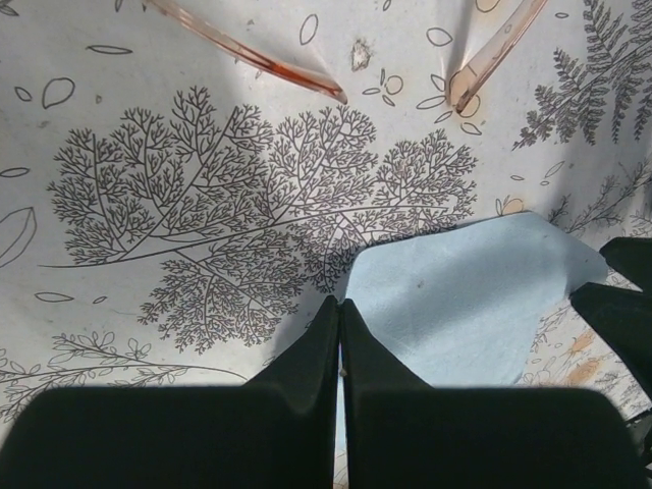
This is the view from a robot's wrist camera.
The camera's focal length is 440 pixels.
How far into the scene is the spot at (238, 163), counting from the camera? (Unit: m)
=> It's about 0.122 m away.
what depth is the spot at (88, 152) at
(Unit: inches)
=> The camera is 4.3 in from the spot at (88, 152).
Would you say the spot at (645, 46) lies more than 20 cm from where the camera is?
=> Nope
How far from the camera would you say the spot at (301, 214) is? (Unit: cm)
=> Somewhere near 13.8 cm.
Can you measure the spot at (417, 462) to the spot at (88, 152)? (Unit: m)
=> I get 0.107 m.
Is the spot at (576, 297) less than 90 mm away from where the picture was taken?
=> Nope
